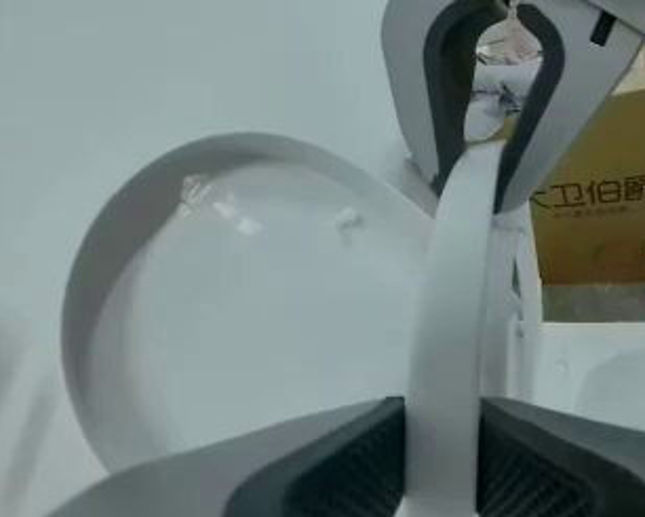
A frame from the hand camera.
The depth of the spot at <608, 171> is 451 mm.
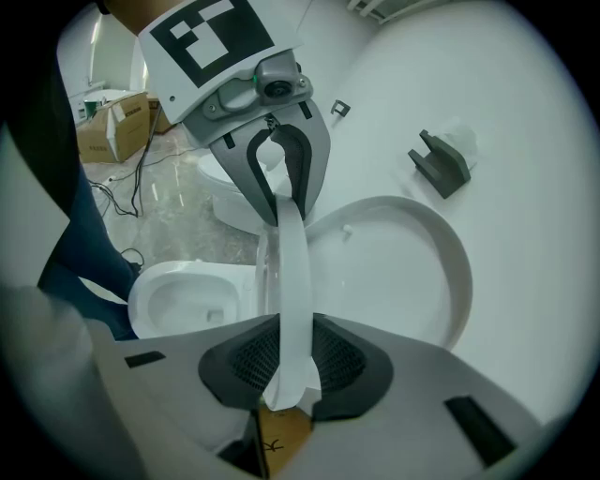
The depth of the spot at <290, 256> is 106 mm.
